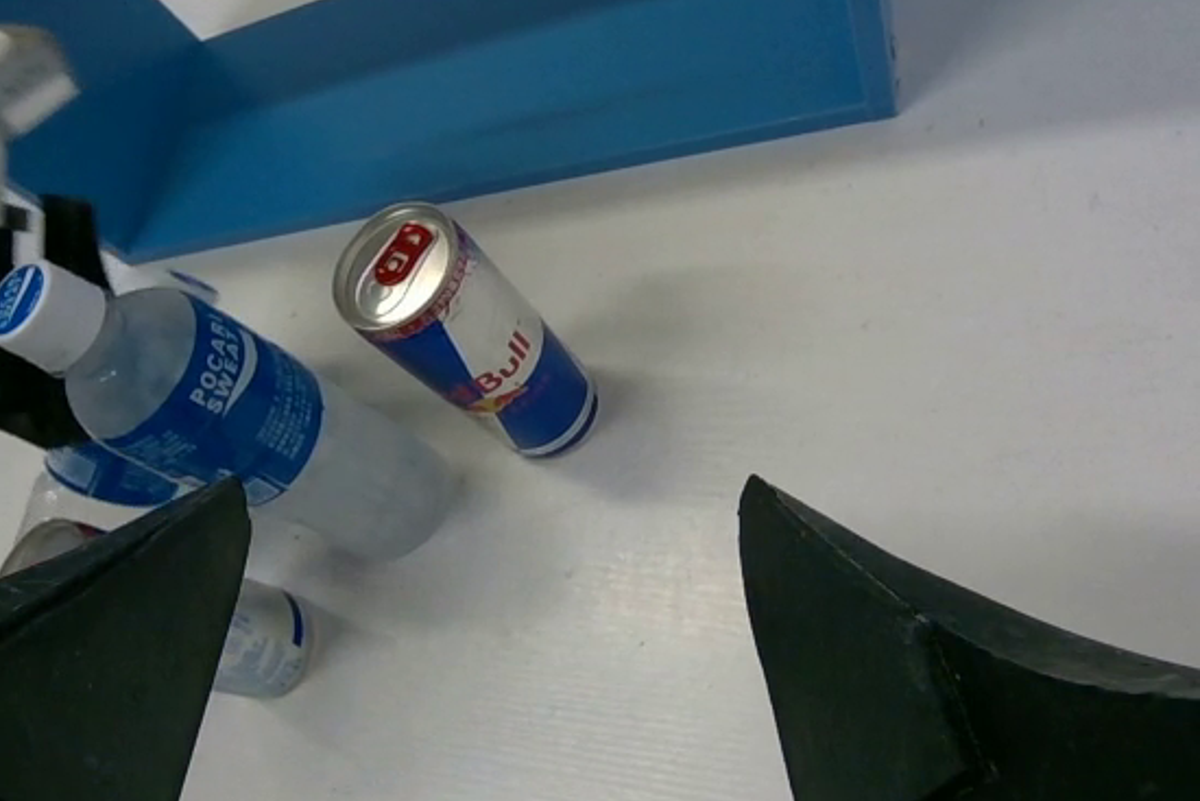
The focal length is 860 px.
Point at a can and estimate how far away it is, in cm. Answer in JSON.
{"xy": [417, 284], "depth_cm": 29.4}
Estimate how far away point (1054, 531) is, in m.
0.295
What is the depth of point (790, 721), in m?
0.120
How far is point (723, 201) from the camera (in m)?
0.410
